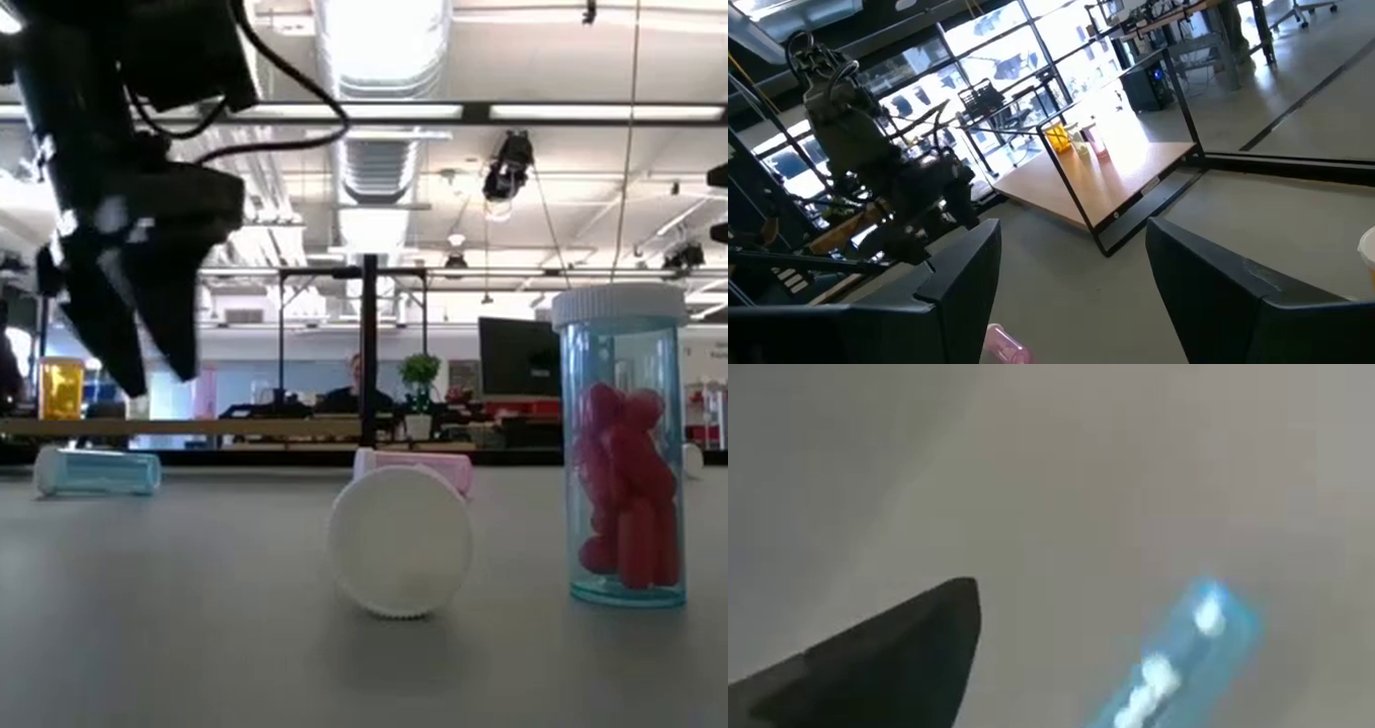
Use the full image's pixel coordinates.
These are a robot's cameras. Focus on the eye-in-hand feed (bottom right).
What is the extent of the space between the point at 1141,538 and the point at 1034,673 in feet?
0.163

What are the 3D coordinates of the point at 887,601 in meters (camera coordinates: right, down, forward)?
(-0.045, 0.015, 0.178)

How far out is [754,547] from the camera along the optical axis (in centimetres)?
18.0

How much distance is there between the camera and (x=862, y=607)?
0.179 metres

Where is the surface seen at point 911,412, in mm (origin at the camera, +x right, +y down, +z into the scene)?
(-38, -37, 171)

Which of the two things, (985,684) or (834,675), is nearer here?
(834,675)

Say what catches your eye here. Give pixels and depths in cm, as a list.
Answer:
- blue medicine bottle [1160, 694]: 15.8 cm

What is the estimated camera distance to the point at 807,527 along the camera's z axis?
7.00 inches

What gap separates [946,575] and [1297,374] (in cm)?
11.5

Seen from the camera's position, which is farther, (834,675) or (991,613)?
(991,613)

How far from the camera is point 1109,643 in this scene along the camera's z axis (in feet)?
0.567

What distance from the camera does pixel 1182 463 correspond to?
6.46 inches

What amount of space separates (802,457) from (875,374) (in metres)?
0.031

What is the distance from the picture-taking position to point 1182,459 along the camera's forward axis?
0.164m

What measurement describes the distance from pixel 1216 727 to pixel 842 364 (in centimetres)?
14.8

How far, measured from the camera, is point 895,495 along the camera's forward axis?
0.571 feet

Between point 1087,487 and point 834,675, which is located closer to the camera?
point 834,675

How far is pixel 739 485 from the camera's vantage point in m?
0.178
